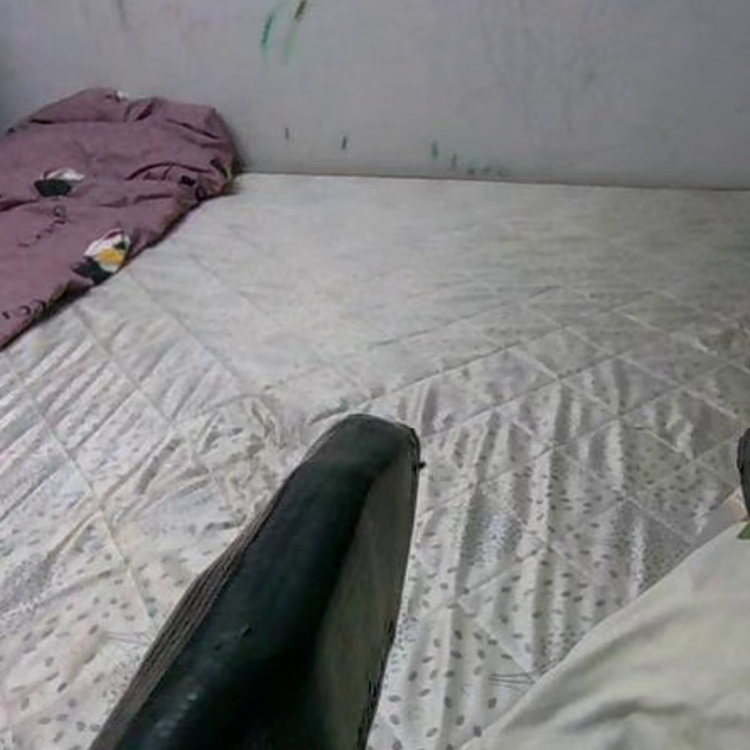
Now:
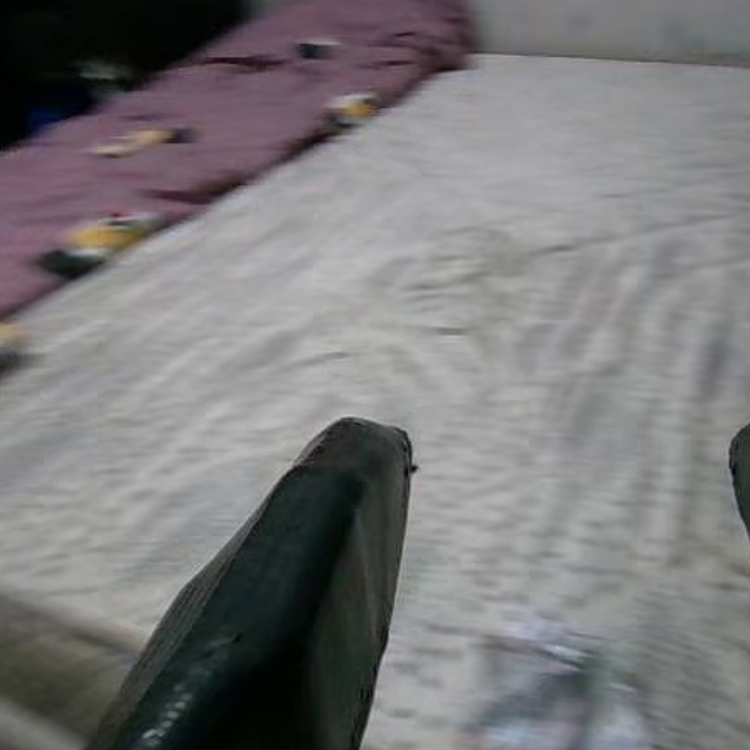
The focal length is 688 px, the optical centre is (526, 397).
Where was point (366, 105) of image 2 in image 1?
[119, 250]
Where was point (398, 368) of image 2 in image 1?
[168, 580]
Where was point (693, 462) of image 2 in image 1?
[455, 640]
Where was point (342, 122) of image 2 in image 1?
[93, 273]
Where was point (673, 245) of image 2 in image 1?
[436, 394]
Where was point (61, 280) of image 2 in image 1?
out of view
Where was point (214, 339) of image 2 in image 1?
out of view
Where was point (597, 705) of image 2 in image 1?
out of view
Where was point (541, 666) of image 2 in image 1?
out of view
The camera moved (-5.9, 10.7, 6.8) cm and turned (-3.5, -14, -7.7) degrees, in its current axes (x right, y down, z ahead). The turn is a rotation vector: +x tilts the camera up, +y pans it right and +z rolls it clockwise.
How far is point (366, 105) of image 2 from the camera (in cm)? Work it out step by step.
Same point in image 1: (119, 250)
Lens distortion: small
Corrected for the turn = (119, 250) rotated by (3.5, 14, 7.7) degrees = (339, 184)
Shift in y = 184 − 105 = 79 px
Pixels from centre = 184 − 397 = -213 px
Depth = (focal length × move down − pixels from centre × move ahead) / shift = (688 × 10.7 − (-213) × 6.8) / 79 = (7361.6 − (-1448.4)) / 79 = 8810 / 79 = 111.5 cm
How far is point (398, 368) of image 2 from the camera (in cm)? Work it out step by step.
Same point in image 1: (168, 580)
Lens distortion: small
Corrected for the turn = (168, 580) rotated by (3.5, 14, 7.7) degrees = (348, 488)
Shift in y = 488 − 368 = 120 px
Pixels from centre = 488 − 397 = 91 px
Depth = (focal length × move down − pixels from centre × move ahead) / shift = (688 × 10.7 − 91 × 6.8) / 120 = (7361.6 − 618.8) / 120 = 6742.8 / 120 = 56.2 cm
